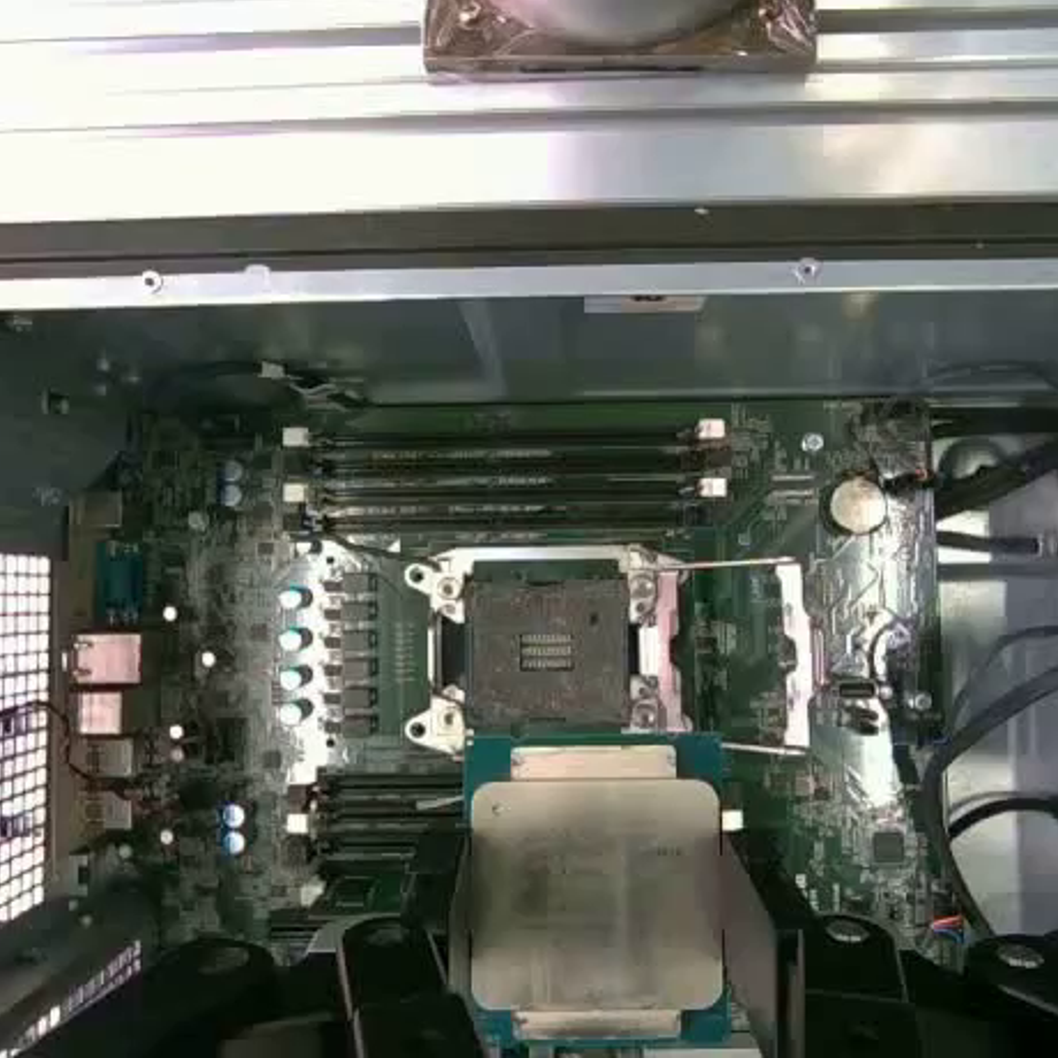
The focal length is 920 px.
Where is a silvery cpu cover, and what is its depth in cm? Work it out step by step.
Position in the image: (504, 12)
Endpoints: (428, 13), (813, 13)
Size in pixels = 813 - 428 = 385 px
True size ≈ 15.4 cm
Distance = focal length · true size / size in pixels = 920 · 15.4 / 385 = 36.8 cm
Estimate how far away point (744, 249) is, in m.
0.190
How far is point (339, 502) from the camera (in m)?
0.334
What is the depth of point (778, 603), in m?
0.332
